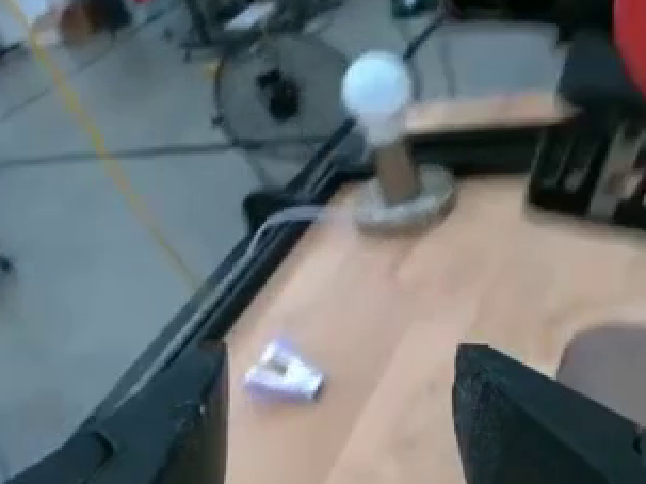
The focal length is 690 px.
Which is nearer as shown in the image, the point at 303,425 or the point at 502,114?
the point at 303,425

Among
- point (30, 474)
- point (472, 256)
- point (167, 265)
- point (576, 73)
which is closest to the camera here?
point (30, 474)

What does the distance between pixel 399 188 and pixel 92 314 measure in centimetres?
215.6

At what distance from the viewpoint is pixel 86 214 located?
341.4 cm

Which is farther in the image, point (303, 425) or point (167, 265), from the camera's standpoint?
point (167, 265)

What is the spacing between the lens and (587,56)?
0.761 feet

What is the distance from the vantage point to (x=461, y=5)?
251mm

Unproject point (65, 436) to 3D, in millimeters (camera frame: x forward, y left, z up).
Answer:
(2011, 776, -582)

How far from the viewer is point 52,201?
12.189ft

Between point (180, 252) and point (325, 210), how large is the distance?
2123 millimetres

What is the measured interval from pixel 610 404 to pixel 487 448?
30.7cm

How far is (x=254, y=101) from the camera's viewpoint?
283.4 cm

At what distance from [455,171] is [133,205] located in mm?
2818

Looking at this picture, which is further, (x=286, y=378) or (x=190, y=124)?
(x=190, y=124)

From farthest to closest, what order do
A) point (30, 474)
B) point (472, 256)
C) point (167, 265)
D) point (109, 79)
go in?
point (109, 79)
point (167, 265)
point (472, 256)
point (30, 474)

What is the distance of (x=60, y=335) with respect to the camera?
8.251ft

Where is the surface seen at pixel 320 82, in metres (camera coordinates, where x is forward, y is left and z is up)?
(2.762, 0.015, 0.637)

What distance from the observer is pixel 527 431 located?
82 millimetres

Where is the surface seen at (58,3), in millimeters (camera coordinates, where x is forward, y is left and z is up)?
(6074, 2400, 2162)

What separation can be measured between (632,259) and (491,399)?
0.473 metres

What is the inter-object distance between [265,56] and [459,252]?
2.290 meters

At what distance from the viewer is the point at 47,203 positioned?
3708 mm

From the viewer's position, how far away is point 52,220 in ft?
11.409
